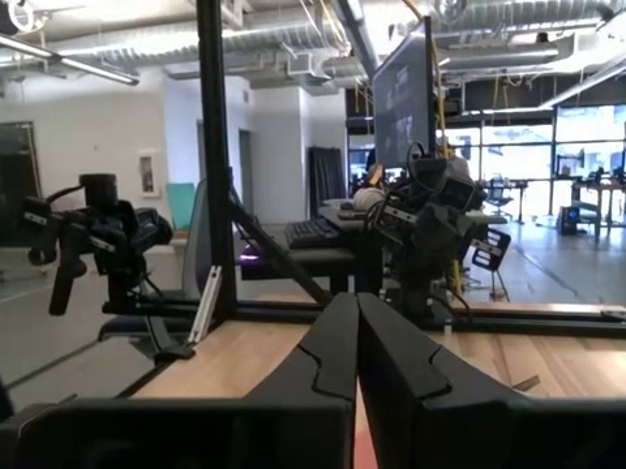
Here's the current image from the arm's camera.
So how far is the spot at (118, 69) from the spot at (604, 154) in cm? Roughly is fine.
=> 580 centimeters
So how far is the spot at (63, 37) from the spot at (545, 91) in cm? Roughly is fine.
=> 555 centimeters
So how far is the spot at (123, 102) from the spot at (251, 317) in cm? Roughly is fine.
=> 506 centimeters
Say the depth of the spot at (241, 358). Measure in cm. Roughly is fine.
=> 65 centimeters
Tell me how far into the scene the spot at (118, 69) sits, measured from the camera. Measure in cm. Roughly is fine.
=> 487 centimeters
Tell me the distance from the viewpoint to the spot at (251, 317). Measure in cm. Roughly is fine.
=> 81 centimeters
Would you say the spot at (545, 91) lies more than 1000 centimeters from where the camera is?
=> No
